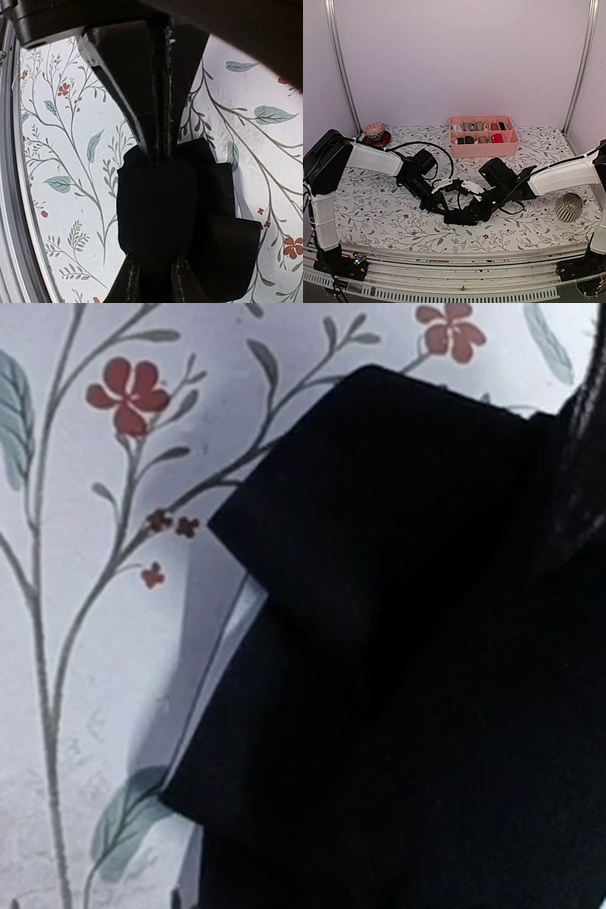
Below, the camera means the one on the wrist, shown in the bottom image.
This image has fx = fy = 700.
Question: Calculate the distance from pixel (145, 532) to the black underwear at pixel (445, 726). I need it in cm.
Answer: 6

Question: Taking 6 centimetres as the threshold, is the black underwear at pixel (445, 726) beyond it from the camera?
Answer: yes

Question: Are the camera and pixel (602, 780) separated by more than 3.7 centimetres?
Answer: yes

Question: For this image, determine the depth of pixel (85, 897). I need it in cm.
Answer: 10

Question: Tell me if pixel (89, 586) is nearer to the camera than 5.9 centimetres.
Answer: no

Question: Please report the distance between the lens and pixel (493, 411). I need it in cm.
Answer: 12

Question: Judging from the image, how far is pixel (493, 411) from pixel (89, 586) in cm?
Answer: 7

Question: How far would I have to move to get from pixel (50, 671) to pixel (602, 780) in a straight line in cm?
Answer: 8

